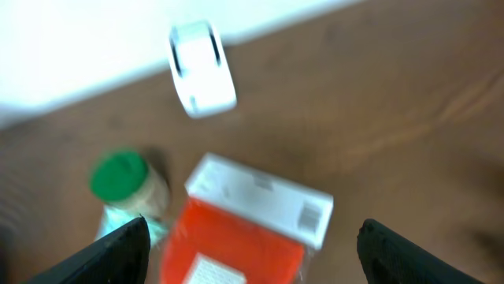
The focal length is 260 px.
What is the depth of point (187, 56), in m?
0.437
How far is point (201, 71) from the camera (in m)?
0.417
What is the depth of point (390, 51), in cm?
53.2
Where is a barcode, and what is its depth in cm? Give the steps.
Location: (309, 220)
Endpoints: (306, 229), (313, 205)
Apparent span = √((313 − 306)² + (229 − 205)²) = 25 px
Real span ≈ 3.4 cm
Distance from the camera = focal length × real span / apparent span = 260 × 3.4 / 25 = 35.4 cm
